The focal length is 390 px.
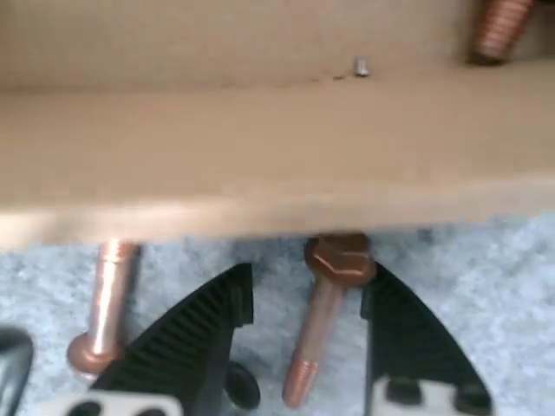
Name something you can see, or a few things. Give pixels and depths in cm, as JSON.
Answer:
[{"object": "bolt", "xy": [326, 303], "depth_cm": 12.1}]

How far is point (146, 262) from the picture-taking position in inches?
4.91

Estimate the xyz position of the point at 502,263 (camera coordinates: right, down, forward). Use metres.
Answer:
(0.072, 0.018, 0.126)

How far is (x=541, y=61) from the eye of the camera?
9.9cm

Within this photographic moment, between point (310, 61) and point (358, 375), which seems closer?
point (310, 61)

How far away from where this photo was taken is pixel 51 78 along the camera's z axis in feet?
0.33

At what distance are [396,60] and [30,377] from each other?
16.5 centimetres

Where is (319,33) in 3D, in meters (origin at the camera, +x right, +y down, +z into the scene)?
(0.011, -0.043, 0.096)

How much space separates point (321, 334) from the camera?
0.415 ft

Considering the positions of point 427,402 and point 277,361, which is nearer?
point 427,402

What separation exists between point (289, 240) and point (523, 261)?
75mm

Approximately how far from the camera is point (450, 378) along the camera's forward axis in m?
0.08

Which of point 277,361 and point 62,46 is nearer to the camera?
point 62,46

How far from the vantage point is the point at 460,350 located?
0.09 m

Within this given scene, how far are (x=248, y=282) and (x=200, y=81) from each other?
0.184 ft

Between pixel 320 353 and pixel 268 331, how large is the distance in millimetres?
19

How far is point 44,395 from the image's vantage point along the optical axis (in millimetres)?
150

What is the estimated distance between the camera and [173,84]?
0.329 ft
